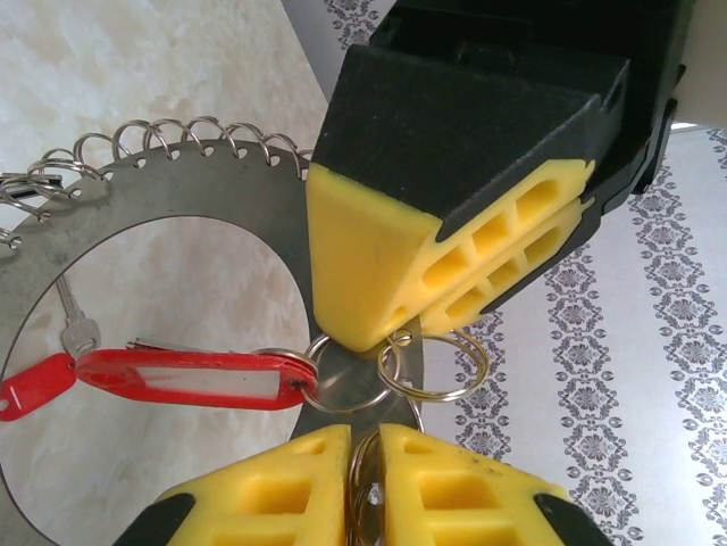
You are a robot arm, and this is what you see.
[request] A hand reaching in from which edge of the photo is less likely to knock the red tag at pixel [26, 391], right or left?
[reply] right
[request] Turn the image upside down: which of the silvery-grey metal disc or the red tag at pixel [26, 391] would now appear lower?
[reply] the silvery-grey metal disc
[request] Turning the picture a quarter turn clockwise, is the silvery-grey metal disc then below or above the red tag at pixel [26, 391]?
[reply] below
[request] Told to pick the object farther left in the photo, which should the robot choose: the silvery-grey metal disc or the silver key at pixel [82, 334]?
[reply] the silver key
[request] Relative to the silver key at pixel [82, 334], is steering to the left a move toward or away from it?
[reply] toward
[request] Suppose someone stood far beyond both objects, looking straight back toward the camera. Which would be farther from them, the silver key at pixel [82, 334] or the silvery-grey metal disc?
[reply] the silvery-grey metal disc
